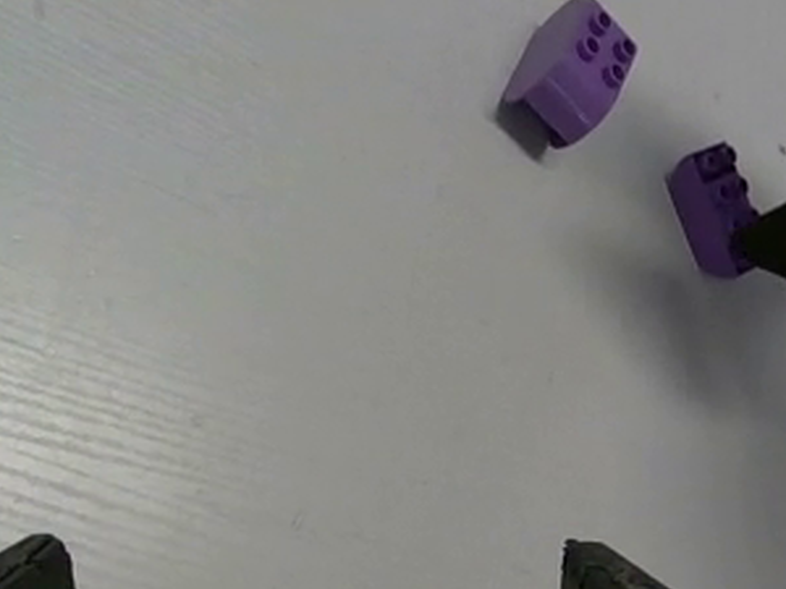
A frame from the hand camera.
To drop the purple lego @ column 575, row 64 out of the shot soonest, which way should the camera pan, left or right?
left
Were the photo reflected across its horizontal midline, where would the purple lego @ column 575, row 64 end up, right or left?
right
